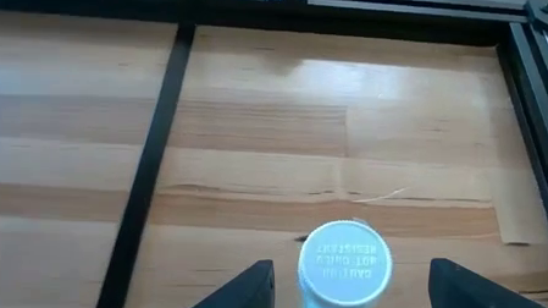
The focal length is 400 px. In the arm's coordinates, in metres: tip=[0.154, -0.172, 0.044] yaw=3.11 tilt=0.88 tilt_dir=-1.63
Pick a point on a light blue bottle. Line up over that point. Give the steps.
Light blue bottle: at (342, 281)
Going straight down, the gripper lands at: (359, 276)
Error right in the picture ~ -0.005 m
Error up in the picture ~ -0.002 m
Picture right, in the arm's axes = (cos(yaw), sin(yaw)) = (cos(3.11), sin(3.11)) = (-1.000, 0.032)
Picture up, in the arm's axes = (-sin(yaw), cos(yaw)) = (-0.032, -1.000)
Move = error right * picture right + error up * picture up = -0.005 * (-1.000, 0.032) + (-0.002) * (-0.032, -1.000) = (0.005, 0.002) m
New position = tip + move = (0.154, -0.172) + (0.005, 0.002) = (0.159, -0.170) m
Length of the move = sqrt(0.005**2 + 0.002**2) = 0.005 m
Lined up before the move (within 0.02 m)? 0.005 < 0.02, so yes
